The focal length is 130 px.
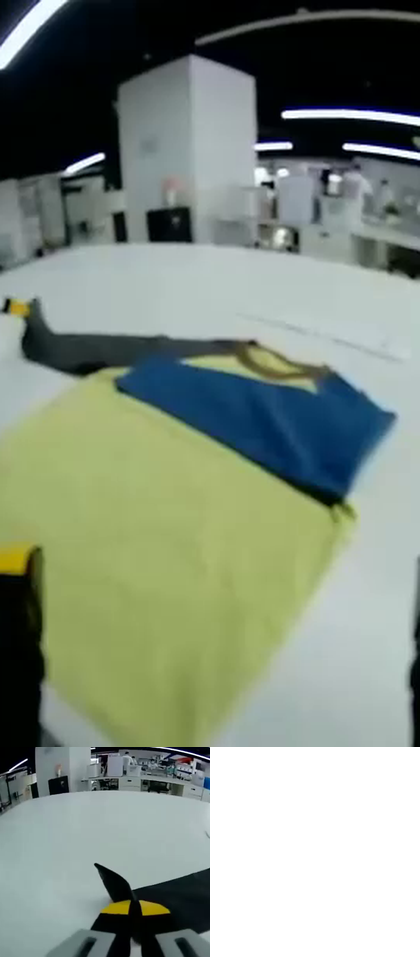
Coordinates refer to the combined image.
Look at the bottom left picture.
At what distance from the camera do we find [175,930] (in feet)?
0.18

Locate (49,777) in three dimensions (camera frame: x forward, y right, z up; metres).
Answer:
(2.093, -1.267, 1.490)

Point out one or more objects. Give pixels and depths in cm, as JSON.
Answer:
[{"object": "white worktop", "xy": [86, 840], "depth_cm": 36.5}]

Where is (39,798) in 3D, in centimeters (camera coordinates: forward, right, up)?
(113.8, -74.7, 56.2)

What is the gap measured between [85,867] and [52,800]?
85.2 centimetres

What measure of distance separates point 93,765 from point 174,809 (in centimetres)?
208.6

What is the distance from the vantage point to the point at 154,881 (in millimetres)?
224

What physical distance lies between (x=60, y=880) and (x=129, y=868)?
15.3 centimetres

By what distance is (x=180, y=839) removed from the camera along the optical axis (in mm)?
323

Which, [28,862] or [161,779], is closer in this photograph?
[28,862]

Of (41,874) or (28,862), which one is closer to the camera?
(41,874)

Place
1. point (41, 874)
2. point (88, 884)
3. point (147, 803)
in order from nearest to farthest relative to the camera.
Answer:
point (88, 884) < point (41, 874) < point (147, 803)

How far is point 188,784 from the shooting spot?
162.0cm

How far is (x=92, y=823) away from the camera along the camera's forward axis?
1.487 feet

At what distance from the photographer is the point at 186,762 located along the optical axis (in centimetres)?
413.9

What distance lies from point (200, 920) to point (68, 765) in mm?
2659

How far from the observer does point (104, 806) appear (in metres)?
0.60

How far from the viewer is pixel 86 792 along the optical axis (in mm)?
931
